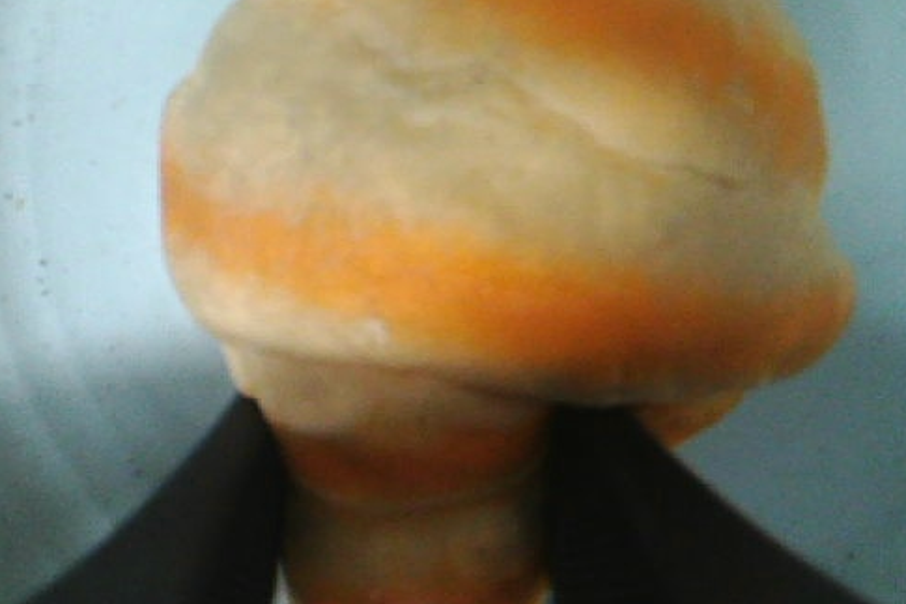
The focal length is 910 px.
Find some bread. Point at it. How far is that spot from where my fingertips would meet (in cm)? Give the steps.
Where the fingertips would meet: pixel (427, 447), depth: about 11.7 cm
Bread: pixel (495, 144), depth: about 8.6 cm
Forward = object depth - fingertip depth = 8.6 - 11.7 = -3.1 cm
Right of the fingertips: about 0.6 cm
Down from the fingertips: about -3.7 cm
Total distance = sqrt(forward^2 + right^2 + down^2) = sqrt((-3.1)^2 + 0.6^2 + (-3.7)^2) = 4.9 cm
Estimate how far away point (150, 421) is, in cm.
13.2
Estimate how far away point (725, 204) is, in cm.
9.2
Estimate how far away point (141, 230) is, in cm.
13.4
